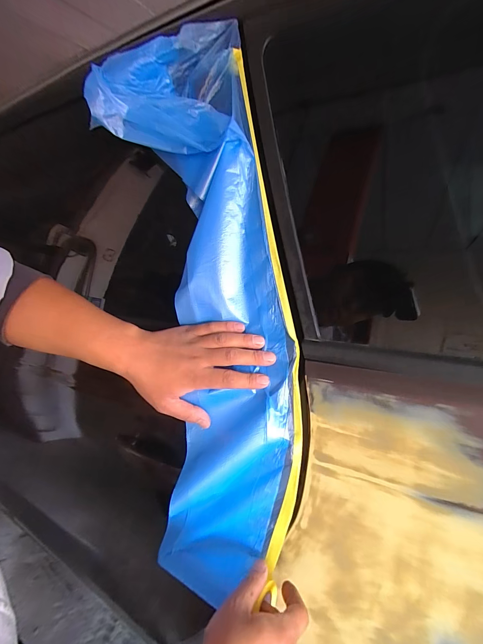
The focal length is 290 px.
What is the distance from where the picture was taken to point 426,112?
745 millimetres

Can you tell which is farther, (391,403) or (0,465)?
(0,465)

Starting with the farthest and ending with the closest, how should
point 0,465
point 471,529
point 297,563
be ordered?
point 0,465, point 297,563, point 471,529

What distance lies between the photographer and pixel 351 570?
335 mm

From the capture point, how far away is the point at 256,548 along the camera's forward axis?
36.8cm

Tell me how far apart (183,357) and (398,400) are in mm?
243

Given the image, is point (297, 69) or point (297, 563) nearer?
point (297, 563)

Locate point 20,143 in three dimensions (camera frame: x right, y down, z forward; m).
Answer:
(-0.821, -0.664, 1.077)

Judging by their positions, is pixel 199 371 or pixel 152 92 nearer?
pixel 199 371

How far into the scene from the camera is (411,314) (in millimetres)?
625

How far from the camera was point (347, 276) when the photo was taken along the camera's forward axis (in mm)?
630

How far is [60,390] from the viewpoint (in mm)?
998

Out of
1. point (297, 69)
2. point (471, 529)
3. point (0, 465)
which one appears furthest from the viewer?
point (0, 465)

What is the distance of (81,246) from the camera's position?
4.754 ft

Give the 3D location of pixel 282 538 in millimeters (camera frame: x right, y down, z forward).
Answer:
(51, 268, 359)

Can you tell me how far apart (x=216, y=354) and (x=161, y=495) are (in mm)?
975

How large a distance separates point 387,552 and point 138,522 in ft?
3.181

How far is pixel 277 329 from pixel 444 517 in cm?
25.3

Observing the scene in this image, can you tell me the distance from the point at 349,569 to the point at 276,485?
12.4 cm

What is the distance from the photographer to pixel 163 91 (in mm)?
412

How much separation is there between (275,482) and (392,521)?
0.417 feet

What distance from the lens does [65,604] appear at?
107.5 centimetres

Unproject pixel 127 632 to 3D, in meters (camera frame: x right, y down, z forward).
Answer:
(-0.392, 1.069, 0.998)
